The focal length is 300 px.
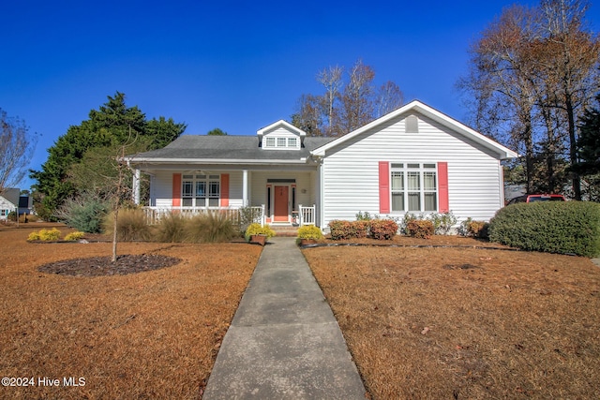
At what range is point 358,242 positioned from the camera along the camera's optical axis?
1031 cm

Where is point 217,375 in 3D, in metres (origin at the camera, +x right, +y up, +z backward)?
(-0.68, -1.46, -2.48)

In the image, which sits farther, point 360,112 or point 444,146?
point 360,112

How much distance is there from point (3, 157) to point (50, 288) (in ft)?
70.3

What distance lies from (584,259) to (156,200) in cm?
1655

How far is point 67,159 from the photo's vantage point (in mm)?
26828

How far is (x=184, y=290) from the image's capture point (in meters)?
4.70

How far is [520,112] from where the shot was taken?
2109 cm

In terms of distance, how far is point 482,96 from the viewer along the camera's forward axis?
75.4 ft

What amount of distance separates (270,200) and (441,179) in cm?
853

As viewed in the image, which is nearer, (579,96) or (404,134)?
(404,134)

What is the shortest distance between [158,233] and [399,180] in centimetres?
959

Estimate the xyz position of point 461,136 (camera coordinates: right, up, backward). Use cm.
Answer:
(687, 271, -1266)

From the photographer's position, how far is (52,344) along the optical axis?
292 cm

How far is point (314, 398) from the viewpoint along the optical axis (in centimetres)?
221

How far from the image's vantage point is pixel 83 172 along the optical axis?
70.1ft

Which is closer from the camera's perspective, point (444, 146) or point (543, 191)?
point (444, 146)

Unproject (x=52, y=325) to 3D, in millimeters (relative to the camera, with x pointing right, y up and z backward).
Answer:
(-2775, -1411, -3350)

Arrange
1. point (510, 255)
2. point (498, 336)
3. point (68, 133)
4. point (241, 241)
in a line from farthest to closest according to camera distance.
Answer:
1. point (68, 133)
2. point (241, 241)
3. point (510, 255)
4. point (498, 336)

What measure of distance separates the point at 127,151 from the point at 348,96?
20.6 m

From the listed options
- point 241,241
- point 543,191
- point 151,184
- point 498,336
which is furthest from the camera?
point 543,191

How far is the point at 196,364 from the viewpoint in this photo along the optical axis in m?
2.61

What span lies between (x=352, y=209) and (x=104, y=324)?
9967mm
